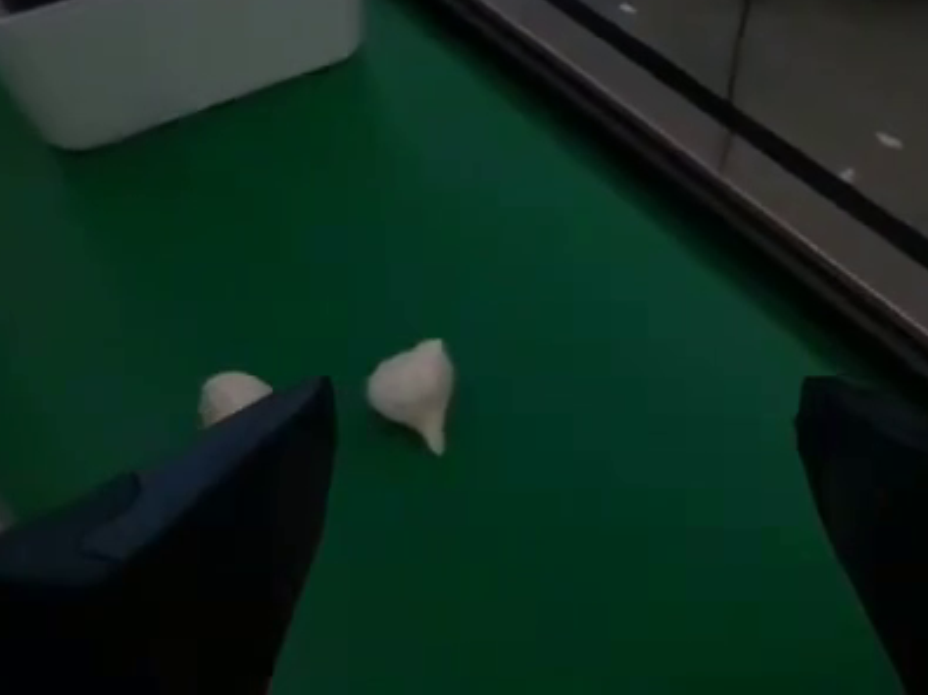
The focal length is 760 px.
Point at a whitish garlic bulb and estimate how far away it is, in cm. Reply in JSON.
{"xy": [412, 381], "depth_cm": 27.8}
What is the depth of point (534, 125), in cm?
40.7
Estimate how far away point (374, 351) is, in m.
0.315
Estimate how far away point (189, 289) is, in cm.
33.1
